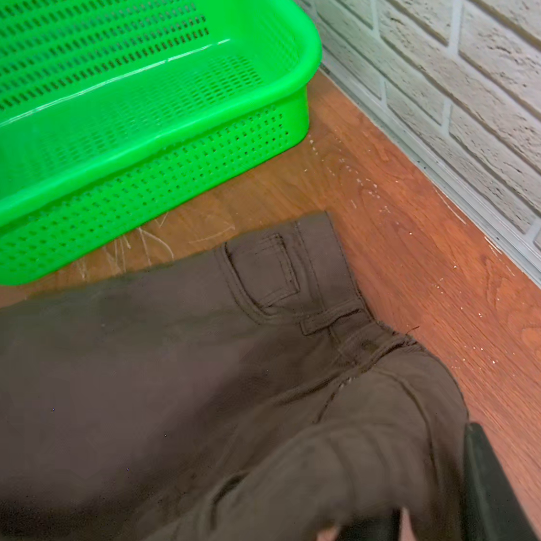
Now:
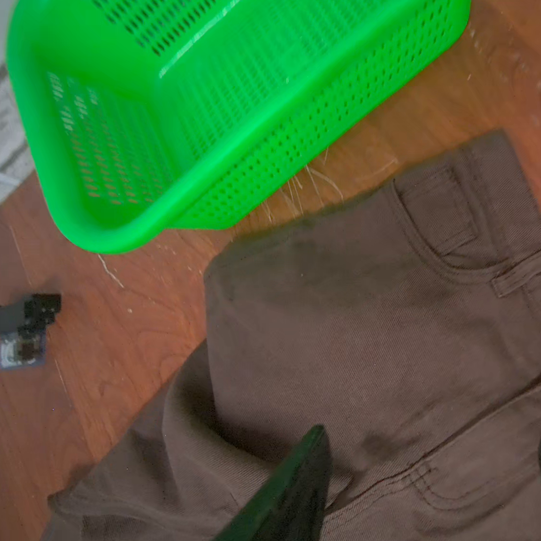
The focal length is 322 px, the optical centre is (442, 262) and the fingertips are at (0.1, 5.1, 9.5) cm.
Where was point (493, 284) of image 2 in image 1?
[301, 325]
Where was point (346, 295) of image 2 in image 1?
[149, 340]
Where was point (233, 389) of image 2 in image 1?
out of view
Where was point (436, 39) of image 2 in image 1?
[275, 139]
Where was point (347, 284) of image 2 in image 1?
[153, 331]
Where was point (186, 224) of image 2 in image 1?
out of view
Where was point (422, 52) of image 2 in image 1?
[263, 146]
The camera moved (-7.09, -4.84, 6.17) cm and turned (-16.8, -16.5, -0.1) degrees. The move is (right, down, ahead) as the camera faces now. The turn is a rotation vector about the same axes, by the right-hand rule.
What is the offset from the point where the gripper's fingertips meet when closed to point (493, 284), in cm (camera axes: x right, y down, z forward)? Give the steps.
In image 1: (301, 325)
Lens distortion: small
With the camera's turn undone = (301, 325) rotated by (16.8, 16.5, 0.1) degrees = (403, 228)
Disparity in x = 403 − 493 = -90 px
Pixels from centre = 403 − 442 = -39 px
Depth = (focal length × move right − pixels from centre × move ahead) ÷ disparity = (322 × (-7.09) − (-39) × 6.17) ÷ (-90) = (-2282.98 − (-240.63)) ÷ (-90) = -2042.35 ÷ (-90) = 22.7 cm
Right of the camera ≈ 3.6 cm
Down from the camera ≈ 1.4 cm
Offset = (right, down, depth) − fingertips = (3.6, 1.4, 22.7) − (0.1, 5.1, 9.5) = (3.5, -3.7, 13.2) cm
Would the fingertips close on that exact spot? no
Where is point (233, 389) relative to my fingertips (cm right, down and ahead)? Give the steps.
In image 1: out of view, so can't triangulate
Depth by eye ≈ 24.8 cm
Right of the camera ≈ -16.0 cm
Down from the camera ≈ 9.1 cm
Offset = (right, down, depth) − fingertips = (-16.0, 9.1, 24.8) − (0.1, 5.1, 9.5) = (-16.1, 4.0, 15.3) cm
Would the fingertips close on that exact spot? no
